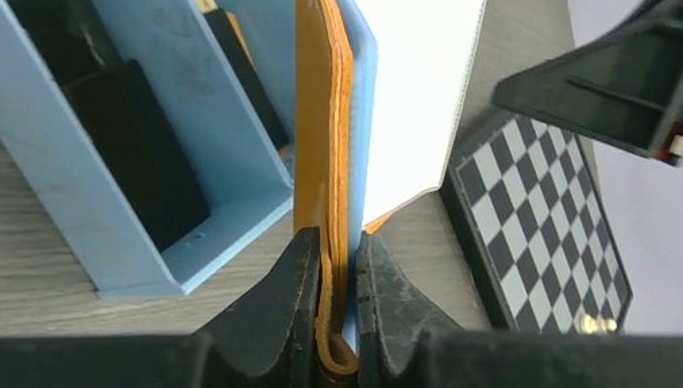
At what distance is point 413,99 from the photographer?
0.191 metres

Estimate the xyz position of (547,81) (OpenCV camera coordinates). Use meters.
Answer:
(0.102, -0.056, 0.286)

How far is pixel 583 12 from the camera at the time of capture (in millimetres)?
856

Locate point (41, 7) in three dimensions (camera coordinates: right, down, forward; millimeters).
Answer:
(-125, -78, 239)

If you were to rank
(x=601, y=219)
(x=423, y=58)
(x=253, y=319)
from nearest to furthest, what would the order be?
(x=253, y=319), (x=423, y=58), (x=601, y=219)

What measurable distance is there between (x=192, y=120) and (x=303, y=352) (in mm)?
212

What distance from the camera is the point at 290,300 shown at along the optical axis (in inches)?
3.80

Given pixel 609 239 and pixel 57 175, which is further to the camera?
pixel 609 239

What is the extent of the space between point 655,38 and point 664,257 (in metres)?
0.596

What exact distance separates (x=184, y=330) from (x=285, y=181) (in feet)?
0.320

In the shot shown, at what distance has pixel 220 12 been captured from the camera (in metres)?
0.317

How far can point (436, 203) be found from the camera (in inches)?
19.28

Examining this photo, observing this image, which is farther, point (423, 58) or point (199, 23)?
point (199, 23)

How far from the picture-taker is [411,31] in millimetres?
176

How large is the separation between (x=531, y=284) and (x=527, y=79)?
0.306m

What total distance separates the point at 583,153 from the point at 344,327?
677 millimetres

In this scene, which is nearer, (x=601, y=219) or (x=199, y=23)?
(x=199, y=23)

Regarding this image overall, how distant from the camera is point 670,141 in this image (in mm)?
276

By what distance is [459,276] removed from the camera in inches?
19.51

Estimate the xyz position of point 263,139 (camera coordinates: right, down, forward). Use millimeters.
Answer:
(-35, -24, 260)

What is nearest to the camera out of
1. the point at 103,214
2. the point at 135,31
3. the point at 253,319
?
the point at 253,319

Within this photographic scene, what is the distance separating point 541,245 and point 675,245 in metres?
0.302

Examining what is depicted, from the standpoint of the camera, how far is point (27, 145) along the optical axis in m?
0.231
